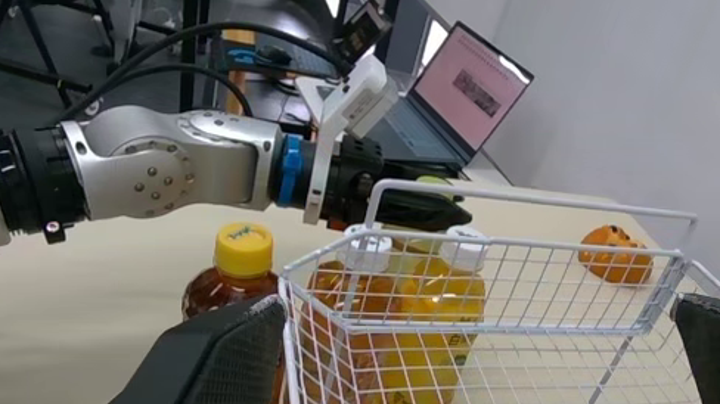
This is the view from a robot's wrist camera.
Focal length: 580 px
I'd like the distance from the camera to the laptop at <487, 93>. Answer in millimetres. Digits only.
1161
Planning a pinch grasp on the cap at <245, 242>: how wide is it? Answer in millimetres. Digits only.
29
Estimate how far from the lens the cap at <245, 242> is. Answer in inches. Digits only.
12.0
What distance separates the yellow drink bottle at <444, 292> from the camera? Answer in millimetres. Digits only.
358
